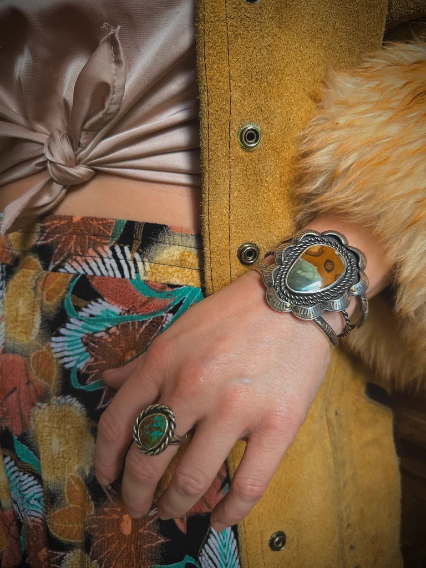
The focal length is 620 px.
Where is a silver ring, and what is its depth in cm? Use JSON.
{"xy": [156, 429], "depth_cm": 31.7}
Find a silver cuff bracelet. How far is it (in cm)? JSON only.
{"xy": [317, 279], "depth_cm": 33.4}
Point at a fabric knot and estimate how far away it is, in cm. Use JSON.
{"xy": [65, 161], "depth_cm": 39.1}
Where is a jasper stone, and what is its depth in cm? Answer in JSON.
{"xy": [315, 269], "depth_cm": 33.7}
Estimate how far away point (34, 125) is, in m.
0.413
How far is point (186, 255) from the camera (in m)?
0.388
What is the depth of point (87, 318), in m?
0.383
